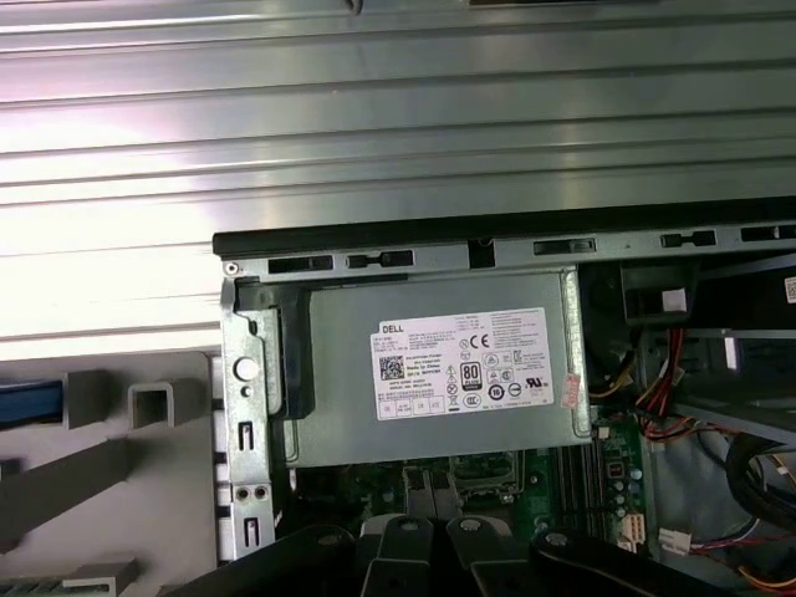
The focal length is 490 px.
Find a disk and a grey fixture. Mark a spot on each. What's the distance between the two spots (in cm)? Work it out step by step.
Disk: pixel (26, 401), depth ≈ 29.3 cm
Grey fixture: pixel (124, 463), depth ≈ 35.4 cm
Gap across the image ≈ 6.2 cm
Depth gap = 35.4 − 29.3 = 6.1 cm
Total distance = √(gap across the image² + depth gap²) = √(6.2² + 6.1²) = 8.7 cm
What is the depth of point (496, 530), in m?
0.113
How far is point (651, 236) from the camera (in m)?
0.210
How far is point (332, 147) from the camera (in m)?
0.377
